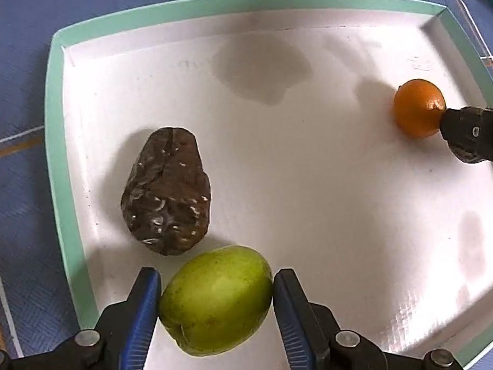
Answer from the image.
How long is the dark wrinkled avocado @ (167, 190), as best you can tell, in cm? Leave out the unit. 5.4
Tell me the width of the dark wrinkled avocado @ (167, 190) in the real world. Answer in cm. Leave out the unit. 3.5
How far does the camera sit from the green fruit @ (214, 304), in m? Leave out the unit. 0.100
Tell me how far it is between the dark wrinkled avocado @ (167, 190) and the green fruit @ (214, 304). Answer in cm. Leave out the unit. 4.6
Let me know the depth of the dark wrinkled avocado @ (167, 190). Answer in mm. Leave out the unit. 123
